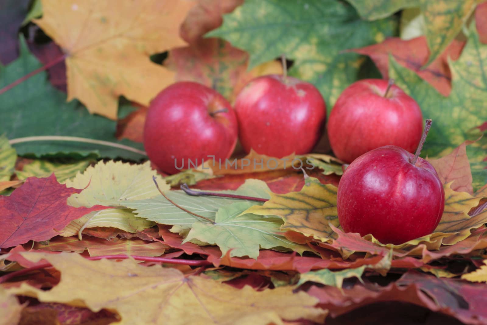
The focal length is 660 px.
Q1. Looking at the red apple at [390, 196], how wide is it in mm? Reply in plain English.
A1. The span of the red apple at [390, 196] from edge to edge is 61 mm.

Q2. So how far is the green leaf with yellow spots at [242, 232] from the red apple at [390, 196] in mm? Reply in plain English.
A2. The red apple at [390, 196] lies at a distance from the green leaf with yellow spots at [242, 232] of about 90 mm.

